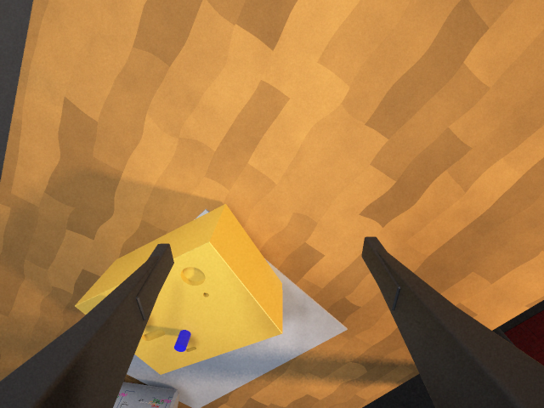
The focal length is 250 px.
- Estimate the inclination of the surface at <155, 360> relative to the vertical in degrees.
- 90°
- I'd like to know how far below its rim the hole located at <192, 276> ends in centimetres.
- 0.5 centimetres
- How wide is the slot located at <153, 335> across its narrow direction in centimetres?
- 0.9 centimetres
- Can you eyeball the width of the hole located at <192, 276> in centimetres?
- 2.0 centimetres
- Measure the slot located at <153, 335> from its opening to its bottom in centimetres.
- 0.5 centimetres
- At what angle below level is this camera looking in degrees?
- 63°
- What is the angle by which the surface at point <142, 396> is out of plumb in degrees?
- 17°
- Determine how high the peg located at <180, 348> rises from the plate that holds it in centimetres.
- 1.4 centimetres
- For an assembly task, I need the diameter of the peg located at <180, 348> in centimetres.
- 1.0 centimetres
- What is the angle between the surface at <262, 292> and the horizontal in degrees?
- 90°
